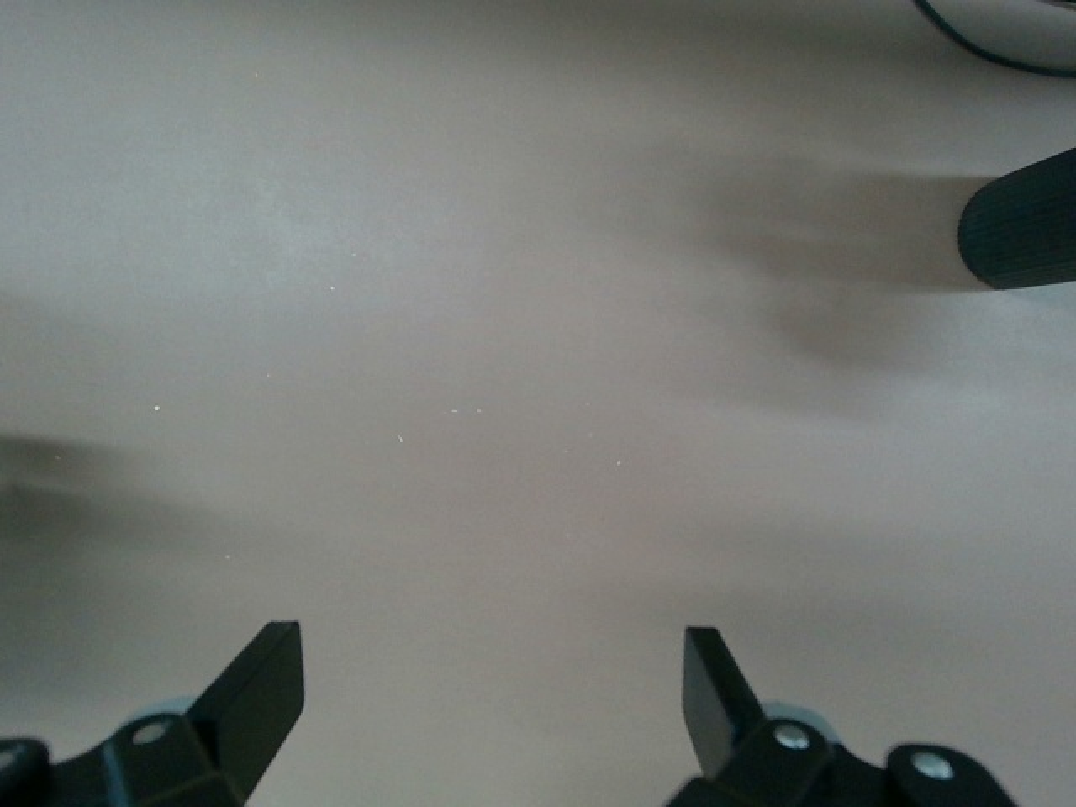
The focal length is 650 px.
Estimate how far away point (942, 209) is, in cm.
55.6
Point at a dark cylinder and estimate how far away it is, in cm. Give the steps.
Pixel: (1017, 226)
Opposite edges: (1017, 172), (1017, 286)
Size in the image = 286 - 172 = 114 px
Actual size: about 8.9 cm
Distance from the camera = focal length * actual size / size in the image = 650 * 8.9 / 114 = 50.7 cm
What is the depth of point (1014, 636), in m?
0.58
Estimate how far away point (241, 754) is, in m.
0.12
